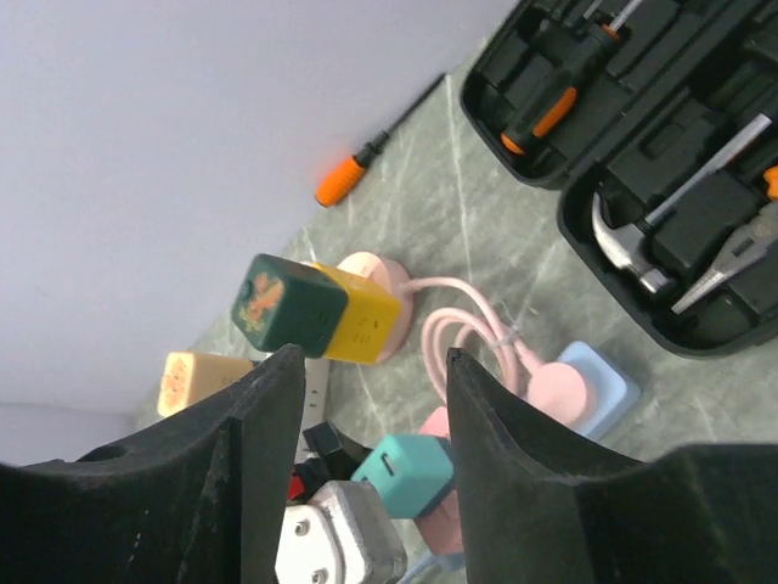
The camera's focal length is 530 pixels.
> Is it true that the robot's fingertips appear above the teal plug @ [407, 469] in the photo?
Yes.
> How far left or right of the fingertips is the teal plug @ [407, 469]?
Right by 0.013 m.
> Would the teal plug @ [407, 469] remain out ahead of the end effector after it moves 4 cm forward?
No.
